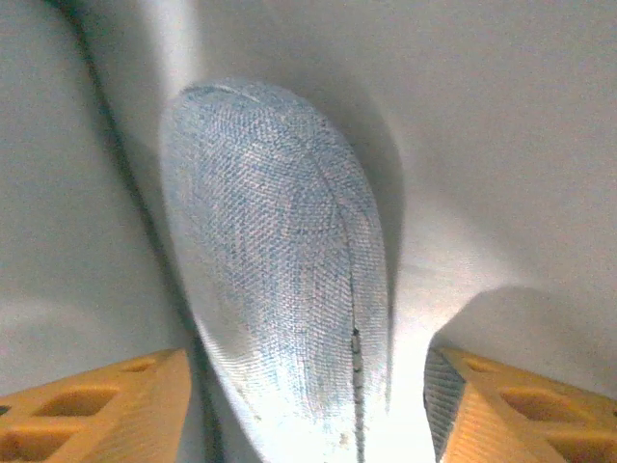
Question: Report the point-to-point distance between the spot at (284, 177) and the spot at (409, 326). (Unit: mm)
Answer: 51 mm

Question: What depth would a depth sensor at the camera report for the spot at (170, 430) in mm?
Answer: 82 mm

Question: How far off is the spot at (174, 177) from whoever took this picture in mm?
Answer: 103 mm

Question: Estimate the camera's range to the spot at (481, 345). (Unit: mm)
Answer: 84 mm

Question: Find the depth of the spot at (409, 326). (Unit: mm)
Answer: 99 mm

